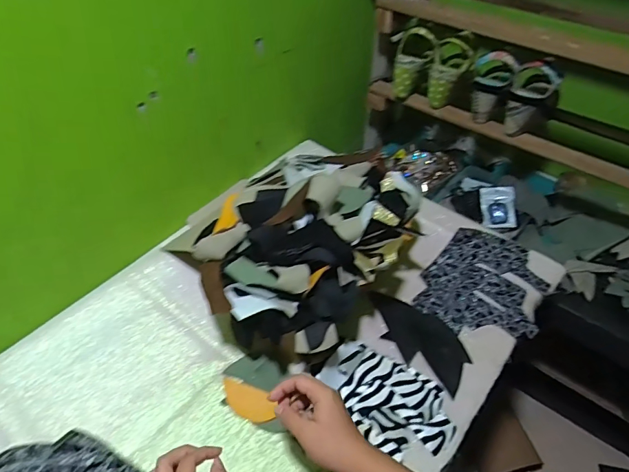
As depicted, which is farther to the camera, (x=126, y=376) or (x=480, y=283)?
(x=480, y=283)

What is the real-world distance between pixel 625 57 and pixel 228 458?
0.858 m

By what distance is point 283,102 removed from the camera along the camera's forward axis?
89.9cm

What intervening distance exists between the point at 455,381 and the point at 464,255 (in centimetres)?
24.4

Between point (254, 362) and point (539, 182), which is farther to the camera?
point (539, 182)

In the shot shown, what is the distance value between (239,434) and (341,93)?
29.66 inches

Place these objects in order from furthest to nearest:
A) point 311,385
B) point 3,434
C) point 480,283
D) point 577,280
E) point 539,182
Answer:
point 539,182 → point 577,280 → point 480,283 → point 3,434 → point 311,385

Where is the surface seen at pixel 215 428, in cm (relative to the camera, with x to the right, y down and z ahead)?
(-13.5, 26.3, 57.5)

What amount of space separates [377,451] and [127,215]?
558 millimetres

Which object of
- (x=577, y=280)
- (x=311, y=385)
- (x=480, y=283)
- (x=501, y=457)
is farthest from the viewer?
(x=501, y=457)

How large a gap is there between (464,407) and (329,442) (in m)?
0.276

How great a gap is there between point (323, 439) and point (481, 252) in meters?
0.495

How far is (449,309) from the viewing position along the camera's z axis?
70.6cm

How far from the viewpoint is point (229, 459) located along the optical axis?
1.797ft

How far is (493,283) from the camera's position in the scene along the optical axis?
0.738 metres

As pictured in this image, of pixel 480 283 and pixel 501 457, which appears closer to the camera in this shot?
pixel 480 283

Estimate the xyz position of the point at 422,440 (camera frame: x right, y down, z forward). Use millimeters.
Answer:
(147, 277, 569)

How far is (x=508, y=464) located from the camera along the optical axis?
120.6 centimetres

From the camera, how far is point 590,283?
0.874 m

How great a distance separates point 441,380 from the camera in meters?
0.631

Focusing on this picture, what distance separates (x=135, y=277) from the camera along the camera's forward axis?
2.425ft

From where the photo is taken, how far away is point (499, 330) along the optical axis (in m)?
0.680

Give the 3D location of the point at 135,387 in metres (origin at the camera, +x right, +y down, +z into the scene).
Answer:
(-0.263, 0.222, 0.619)
